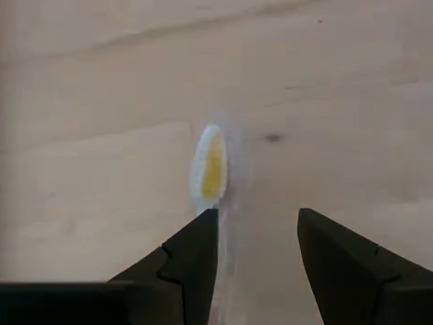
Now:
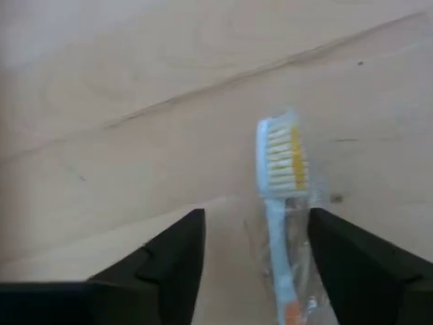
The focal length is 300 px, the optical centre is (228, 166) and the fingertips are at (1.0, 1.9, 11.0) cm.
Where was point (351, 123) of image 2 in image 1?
[300, 74]
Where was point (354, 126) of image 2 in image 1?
[302, 77]
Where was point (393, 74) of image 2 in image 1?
[344, 37]
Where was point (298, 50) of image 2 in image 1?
[269, 2]
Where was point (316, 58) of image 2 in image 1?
[283, 11]
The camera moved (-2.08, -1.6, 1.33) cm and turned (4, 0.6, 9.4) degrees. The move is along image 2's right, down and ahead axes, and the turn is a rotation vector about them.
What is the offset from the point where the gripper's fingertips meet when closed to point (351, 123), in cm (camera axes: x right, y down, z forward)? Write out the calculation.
Match in image 1: (300, 74)
Lens distortion: small
Without the rotation = (300, 74) rotated by (-4, -0.6, -9.4) degrees = (281, 87)
Shift in x = 281 − 351 = -70 px
Pixels from centre = 281 − 228 = 53 px
Depth = (focal length × move right − pixels from centre × move ahead) / shift = (300 × (-2.08) − 53 × 1.33) / (-70) = (-624 − 70.49) / (-70) = -694.49 / (-70) = 9.9 cm
Right of the camera = (x − centre x) × depth / focal length = (351 − 228) × 9.9 / 300 = 4.1 cm
Down from the camera = (y − centre y) × depth / focal length = (123 − 166) × 9.9 / 300 = -1.4 cm
From the fingertips = (right, down, depth) − fingertips = (4.1, -1.4, 9.9) − (1.0, 1.9, 11.0) = (3.1, -3.3, -1.1) cm
Is that point where the fingertips would close? no
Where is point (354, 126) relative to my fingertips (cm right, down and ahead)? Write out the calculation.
Match in image 1: (302, 77)
Lens distortion: small
Without the rotation = (302, 77) rotated by (-4, -0.6, -9.4) degrees = (284, 89)
Shift in x = 284 − 354 = -70 px
Pixels from centre = 284 − 228 = 56 px
Depth = (focal length × move right − pixels from centre × move ahead) / shift = (300 × (-2.08) − 56 × 1.33) / (-70) = (-624 − 74.48) / (-70) = -698.48 / (-70) = 10.0 cm
Right of the camera = (x − centre x) × depth / focal length = (354 − 228) × 10.0 / 300 = 4.2 cm
Down from the camera = (y − centre y) × depth / focal length = (126 − 166) × 10.0 / 300 = -1.3 cm
From the fingertips = (right, down, depth) − fingertips = (4.2, -1.3, 10.0) − (1.0, 1.9, 11.0) = (3.2, -3.2, -1.0) cm
Is that point where the fingertips would close? no
